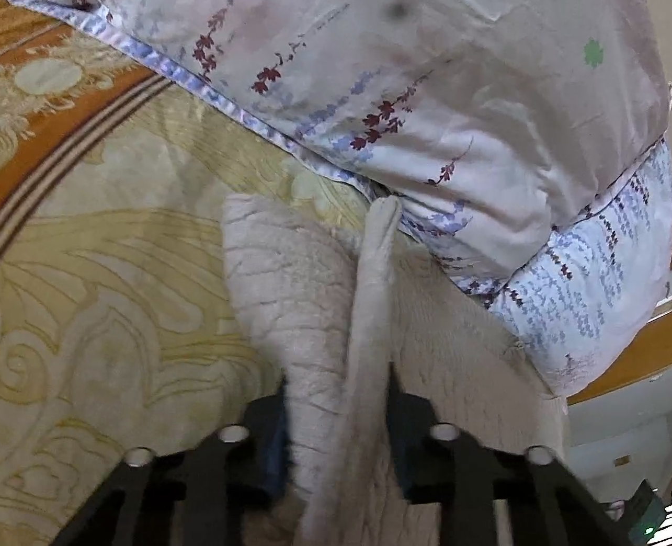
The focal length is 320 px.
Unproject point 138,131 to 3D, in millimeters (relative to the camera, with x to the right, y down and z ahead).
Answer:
(-94, -69, 121)

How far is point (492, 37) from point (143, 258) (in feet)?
0.63

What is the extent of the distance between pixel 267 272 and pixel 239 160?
76mm

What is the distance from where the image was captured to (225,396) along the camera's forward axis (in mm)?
105

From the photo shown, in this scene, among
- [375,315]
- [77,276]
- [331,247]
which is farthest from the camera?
[331,247]

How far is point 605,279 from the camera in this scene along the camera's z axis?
28.9 cm

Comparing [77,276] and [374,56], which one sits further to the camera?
[374,56]

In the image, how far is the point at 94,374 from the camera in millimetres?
75

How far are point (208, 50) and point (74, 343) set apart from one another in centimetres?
14.7

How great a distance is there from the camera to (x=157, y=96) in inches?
5.39

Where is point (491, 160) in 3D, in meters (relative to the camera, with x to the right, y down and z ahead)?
(0.106, -0.078, 0.192)

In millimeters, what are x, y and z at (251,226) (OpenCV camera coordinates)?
(-35, -20, 131)

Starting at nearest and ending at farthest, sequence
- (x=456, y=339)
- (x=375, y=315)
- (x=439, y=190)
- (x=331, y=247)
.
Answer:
1. (x=375, y=315)
2. (x=331, y=247)
3. (x=439, y=190)
4. (x=456, y=339)

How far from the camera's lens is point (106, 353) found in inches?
3.20

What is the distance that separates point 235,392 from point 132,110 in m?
0.14

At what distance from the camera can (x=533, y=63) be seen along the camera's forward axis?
12.8cm

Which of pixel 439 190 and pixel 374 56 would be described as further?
pixel 439 190

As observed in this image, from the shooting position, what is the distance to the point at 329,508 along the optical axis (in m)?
0.08

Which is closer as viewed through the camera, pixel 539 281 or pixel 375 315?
pixel 375 315

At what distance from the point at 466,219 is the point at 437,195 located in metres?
0.03

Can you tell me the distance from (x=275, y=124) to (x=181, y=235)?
93 mm

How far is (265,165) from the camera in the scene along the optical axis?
174 mm

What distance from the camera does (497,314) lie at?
12.23 inches
